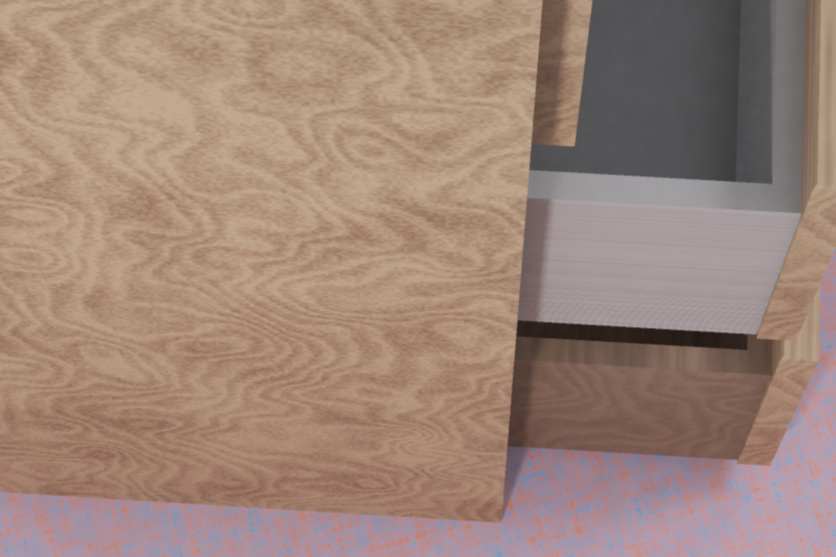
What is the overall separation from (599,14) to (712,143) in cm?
5.7

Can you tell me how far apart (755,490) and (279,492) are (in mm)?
176

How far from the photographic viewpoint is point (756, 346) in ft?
2.808

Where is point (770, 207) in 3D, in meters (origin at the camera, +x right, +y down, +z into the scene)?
(0.095, -0.019, 0.708)

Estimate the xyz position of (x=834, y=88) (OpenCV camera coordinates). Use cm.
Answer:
(11.0, -5.0, 69.2)

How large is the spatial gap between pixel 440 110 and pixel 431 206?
0.064m

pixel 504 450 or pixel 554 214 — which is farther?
pixel 504 450

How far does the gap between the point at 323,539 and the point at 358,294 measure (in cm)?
26.4

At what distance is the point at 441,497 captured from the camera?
935 mm

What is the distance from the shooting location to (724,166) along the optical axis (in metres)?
0.827

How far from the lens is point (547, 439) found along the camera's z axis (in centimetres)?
94.8

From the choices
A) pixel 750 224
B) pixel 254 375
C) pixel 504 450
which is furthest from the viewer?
pixel 504 450

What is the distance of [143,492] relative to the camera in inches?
37.70

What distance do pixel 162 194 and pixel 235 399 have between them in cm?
18.6

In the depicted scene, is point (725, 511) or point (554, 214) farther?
point (725, 511)

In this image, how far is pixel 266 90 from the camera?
58.3 centimetres

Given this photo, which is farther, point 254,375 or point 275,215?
point 254,375

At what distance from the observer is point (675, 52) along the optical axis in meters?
0.839

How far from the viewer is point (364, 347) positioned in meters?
0.766

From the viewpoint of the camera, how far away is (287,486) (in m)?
0.935

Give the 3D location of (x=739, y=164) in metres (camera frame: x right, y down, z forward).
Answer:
(0.100, -0.035, 0.814)

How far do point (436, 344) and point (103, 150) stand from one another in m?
0.162

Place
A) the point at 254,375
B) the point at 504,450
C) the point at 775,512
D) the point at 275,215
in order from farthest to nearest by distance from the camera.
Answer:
1. the point at 775,512
2. the point at 504,450
3. the point at 254,375
4. the point at 275,215
